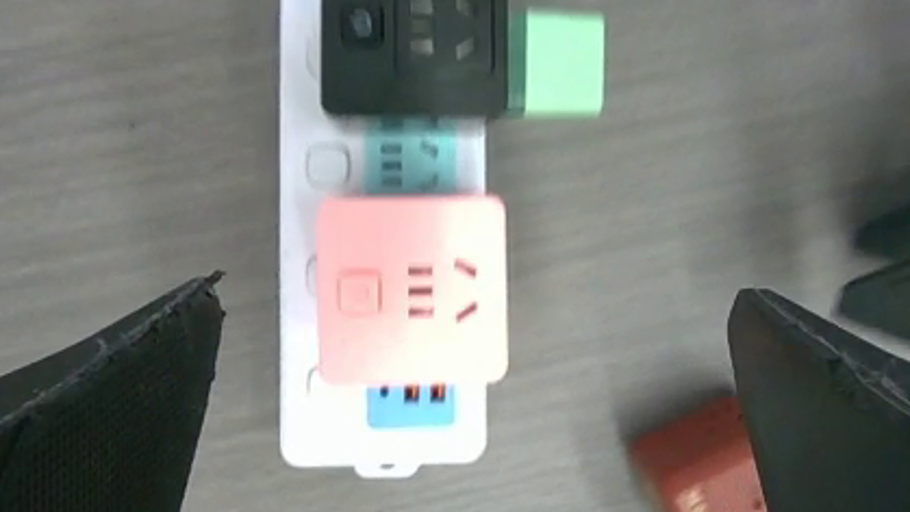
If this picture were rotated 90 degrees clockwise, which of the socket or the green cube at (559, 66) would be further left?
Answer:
the socket
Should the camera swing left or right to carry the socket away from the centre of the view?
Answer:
right
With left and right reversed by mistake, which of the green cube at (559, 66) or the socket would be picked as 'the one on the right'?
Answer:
the socket
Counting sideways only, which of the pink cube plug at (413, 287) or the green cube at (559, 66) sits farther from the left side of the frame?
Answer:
the green cube
